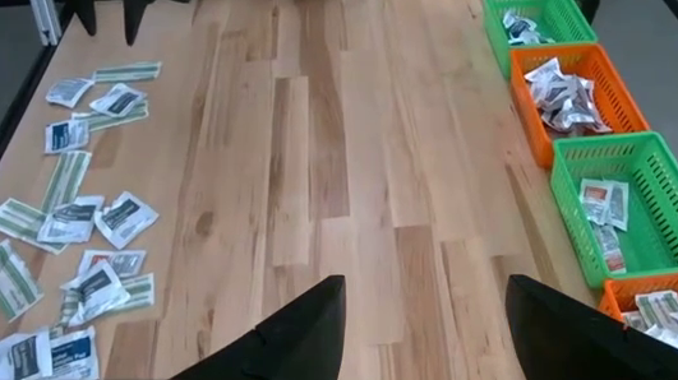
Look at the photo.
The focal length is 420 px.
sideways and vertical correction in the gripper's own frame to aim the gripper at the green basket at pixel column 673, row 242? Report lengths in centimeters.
right 25.8 centimeters, then down 10.5 centimeters
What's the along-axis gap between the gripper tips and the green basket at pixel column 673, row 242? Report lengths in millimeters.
267 millimeters
